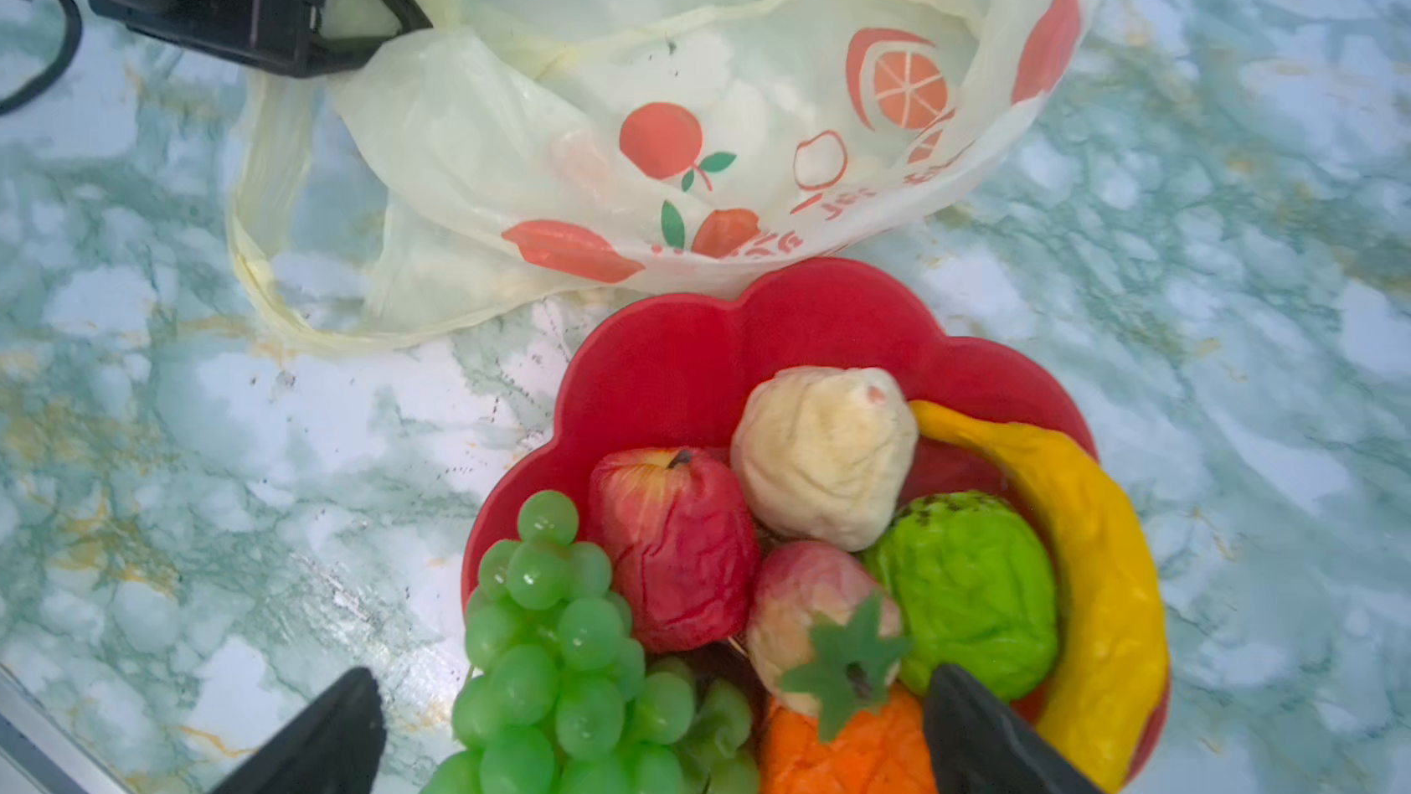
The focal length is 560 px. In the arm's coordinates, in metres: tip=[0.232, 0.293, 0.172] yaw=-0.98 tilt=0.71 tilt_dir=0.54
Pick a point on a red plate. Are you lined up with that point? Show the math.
Red plate: pixel (660, 377)
Spot straight below the gripper: (629, 626)
Gap right in the image ≈ 0.014 m
Gap up in the image ≈ 0.086 m
Image right, in the arm's axes = (cos(yaw), sin(yaw)) = (cos(-0.98), sin(-0.98)) = (0.557, -0.830)
Image up, in the arm's axes = (-sin(yaw), cos(yaw)) = (0.830, 0.557)
Move = gap right · image right + gap up · image up = 0.014 · (0.557, -0.830) + 0.086 · (0.830, 0.557) = (0.079, 0.036) m
Target = tip + move = (0.232, 0.293) + (0.079, 0.036) = (0.311, 0.329) m
Length of the move = √(0.079² + 0.036²) = 0.087 m
Lined up (within 0.02 m)? 0.087 ≥ 0.02, so no
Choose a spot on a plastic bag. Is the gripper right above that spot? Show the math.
Plastic bag: pixel (704, 80)
Spot straight below the gripper: (629, 626)
Gap right in the image ≈ 0.040 m
Gap up in the image ≈ 0.249 m
Image right, in the arm's axes = (cos(yaw), sin(yaw)) = (cos(-0.98), sin(-0.98)) = (0.557, -0.830)
Image up, in the arm's axes = (-sin(yaw), cos(yaw)) = (0.830, 0.557)
Move = gap right · image right + gap up · image up = 0.040 · (0.557, -0.830) + 0.249 · (0.830, 0.557) = (0.229, 0.105) m
Target = tip + move = (0.232, 0.293) + (0.229, 0.105) = (0.461, 0.398) m
Length of the move = √(0.229² + 0.105²) = 0.252 m
Lined up (within 0.02 m)? 0.252 ≥ 0.02, so no
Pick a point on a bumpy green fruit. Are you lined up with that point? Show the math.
Bumpy green fruit: pixel (961, 565)
Spot straight below the gripper: (629, 626)
Gap right in the image ≈ 0.115 m
Gap up in the image ≈ 0.015 m
Image right, in the arm's axes = (cos(yaw), sin(yaw)) = (cos(-0.98), sin(-0.98)) = (0.557, -0.830)
Image up, in the arm's axes = (-sin(yaw), cos(yaw)) = (0.830, 0.557)
Move = gap right · image right + gap up · image up = 0.115 · (0.557, -0.830) + 0.015 · (0.830, 0.557) = (0.077, -0.087) m
Target = tip + move = (0.232, 0.293) + (0.077, -0.087) = (0.309, 0.206) m
Length of the move = √(0.077² + (-0.087)²) = 0.116 m
Lined up (within 0.02 m)? 0.116 ≥ 0.02, so no
